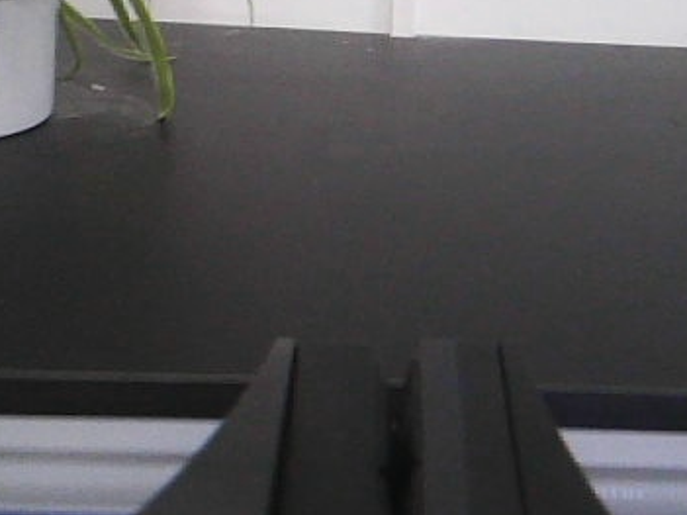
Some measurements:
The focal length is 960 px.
the surface at (335, 134) depth from viewpoint	77.0 centimeters
the surface at (635, 106) depth from viewpoint	87.1 centimeters
the surface at (607, 32) depth from viewpoint	110.2 centimeters
the surface at (173, 167) depth from viewpoint	68.9 centimeters
